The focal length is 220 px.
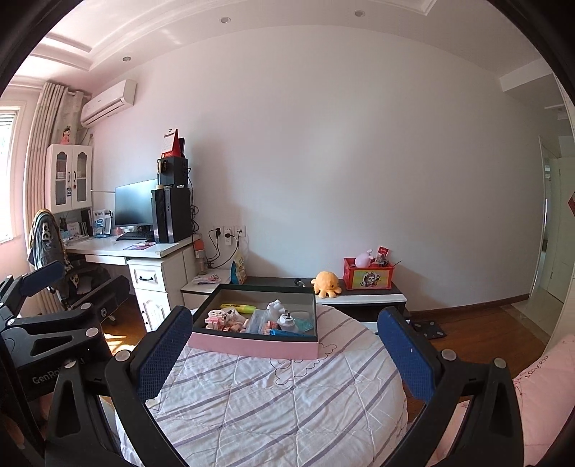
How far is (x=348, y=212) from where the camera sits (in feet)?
4.990

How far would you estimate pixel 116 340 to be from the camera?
4.215 feet

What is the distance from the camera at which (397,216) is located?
4.881ft

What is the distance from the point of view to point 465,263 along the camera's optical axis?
1486mm

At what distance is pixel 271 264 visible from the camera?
1.655 meters

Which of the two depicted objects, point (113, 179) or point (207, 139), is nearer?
point (207, 139)

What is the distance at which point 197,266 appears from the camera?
1571mm

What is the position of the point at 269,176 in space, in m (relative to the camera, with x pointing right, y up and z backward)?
(-0.096, 0.494, -1.522)

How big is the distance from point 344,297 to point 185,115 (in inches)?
72.29

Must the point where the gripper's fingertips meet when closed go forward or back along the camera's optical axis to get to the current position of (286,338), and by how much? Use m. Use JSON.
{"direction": "forward", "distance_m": 0.268}

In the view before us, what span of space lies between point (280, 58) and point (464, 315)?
2805mm

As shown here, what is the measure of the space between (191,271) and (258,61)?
1747 millimetres

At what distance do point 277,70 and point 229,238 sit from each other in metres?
1.396

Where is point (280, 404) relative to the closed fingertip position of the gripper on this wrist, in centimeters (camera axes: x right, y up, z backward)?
(-0.5, -21.7, -16.0)

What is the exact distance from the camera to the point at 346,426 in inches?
9.27

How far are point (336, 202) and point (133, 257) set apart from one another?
1.422m

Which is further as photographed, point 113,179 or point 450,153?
point 113,179

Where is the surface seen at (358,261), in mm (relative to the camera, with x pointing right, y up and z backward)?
(509, -106, -1448)

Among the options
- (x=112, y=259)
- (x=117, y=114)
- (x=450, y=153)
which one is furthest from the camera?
(x=117, y=114)

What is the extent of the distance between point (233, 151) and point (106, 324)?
1.870 m

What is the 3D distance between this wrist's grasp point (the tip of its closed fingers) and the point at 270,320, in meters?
0.373

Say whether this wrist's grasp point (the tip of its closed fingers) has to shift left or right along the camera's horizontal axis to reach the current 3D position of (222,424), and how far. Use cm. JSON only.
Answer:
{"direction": "left", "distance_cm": 9.1}

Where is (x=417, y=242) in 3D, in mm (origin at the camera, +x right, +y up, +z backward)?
(1046, 27, -1508)

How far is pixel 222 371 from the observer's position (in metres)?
0.361

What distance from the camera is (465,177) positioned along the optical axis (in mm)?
1340

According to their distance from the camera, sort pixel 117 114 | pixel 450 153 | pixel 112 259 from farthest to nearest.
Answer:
pixel 117 114
pixel 450 153
pixel 112 259

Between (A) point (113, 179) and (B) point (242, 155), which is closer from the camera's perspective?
(B) point (242, 155)
